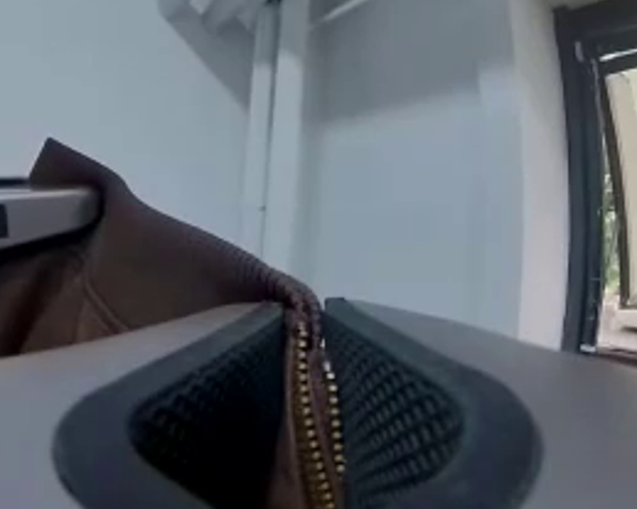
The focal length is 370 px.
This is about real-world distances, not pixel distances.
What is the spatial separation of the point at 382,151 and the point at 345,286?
1.434 ft

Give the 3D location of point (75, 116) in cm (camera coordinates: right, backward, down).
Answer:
(-88.2, -111.7, -44.0)

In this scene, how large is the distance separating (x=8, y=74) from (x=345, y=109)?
3.962 ft

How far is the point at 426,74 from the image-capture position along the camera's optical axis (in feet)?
2.815

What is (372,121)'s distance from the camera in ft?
3.432

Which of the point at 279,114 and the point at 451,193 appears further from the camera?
the point at 279,114

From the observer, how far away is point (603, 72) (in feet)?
2.405

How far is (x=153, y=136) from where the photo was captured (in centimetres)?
129.0

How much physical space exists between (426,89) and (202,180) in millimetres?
950

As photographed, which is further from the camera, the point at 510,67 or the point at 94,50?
the point at 94,50

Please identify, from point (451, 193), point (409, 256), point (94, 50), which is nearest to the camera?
point (451, 193)

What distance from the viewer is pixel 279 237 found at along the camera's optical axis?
1.159m

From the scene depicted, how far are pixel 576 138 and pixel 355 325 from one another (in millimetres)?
974

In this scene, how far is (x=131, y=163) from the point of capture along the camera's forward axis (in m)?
1.268

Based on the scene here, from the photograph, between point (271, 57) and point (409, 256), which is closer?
point (409, 256)

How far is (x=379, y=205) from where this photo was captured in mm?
1055

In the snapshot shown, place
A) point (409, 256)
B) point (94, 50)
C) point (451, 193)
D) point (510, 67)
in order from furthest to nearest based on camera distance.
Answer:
point (94, 50) > point (409, 256) > point (451, 193) > point (510, 67)

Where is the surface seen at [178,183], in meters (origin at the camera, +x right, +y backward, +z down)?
(-0.548, -1.383, -0.257)

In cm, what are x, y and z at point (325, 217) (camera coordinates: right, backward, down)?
(2.5, -126.3, -12.1)

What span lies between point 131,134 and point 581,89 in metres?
1.459

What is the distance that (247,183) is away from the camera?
4.080ft

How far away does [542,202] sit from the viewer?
0.748 metres

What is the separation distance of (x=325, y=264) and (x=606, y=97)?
0.968 metres
